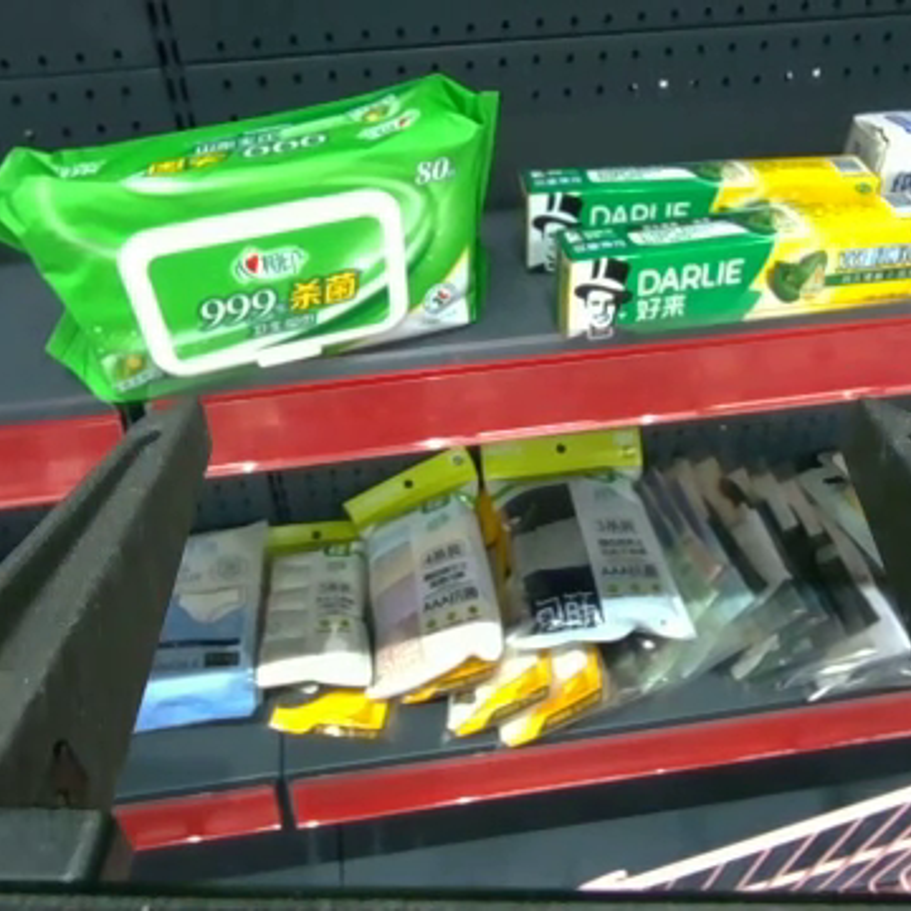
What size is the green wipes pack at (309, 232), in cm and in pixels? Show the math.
Physical size ≈ 18.9 cm
Edges: (45, 280), (481, 202)
Apparent size = √((481 − 45)² + (280 − 202)²) = 443 px
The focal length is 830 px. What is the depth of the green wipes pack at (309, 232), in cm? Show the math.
Depth = focal length × physical size / apparent size = 830 × 18.9 / 443 = 35.4 cm
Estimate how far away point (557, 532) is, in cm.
76.9
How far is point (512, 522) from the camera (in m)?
0.785
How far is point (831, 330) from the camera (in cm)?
44.2
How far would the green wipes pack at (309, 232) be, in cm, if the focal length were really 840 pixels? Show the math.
Depth = focal length × physical size / apparent size = 840 × 18.9 / 443 = 35.8 cm
